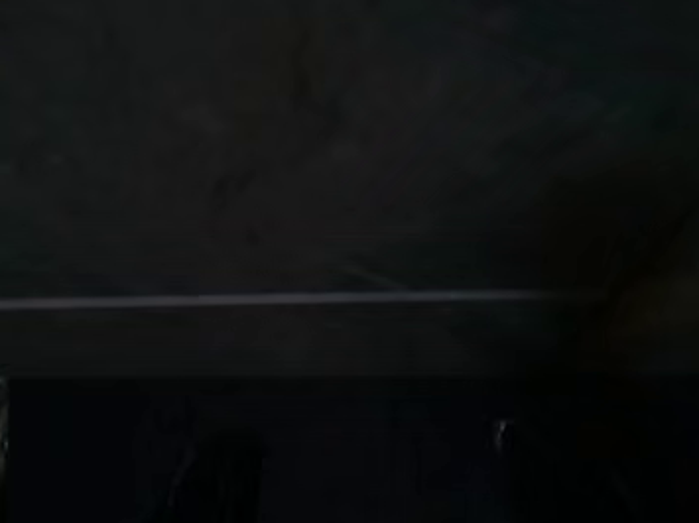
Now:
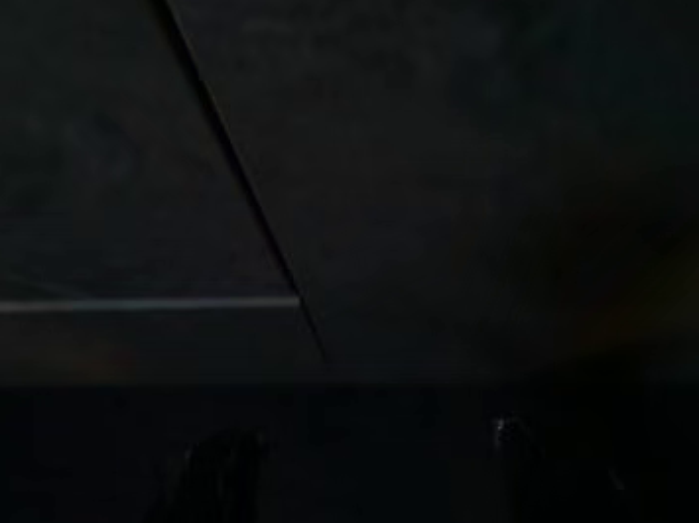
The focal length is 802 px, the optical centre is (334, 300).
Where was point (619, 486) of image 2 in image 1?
on the gripper
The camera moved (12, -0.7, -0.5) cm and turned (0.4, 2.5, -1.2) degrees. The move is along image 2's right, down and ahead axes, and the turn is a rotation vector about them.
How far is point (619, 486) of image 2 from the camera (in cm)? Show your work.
Match in image 1: it moves with the camera, so can't triangulate
Depth ~ 8.4 cm
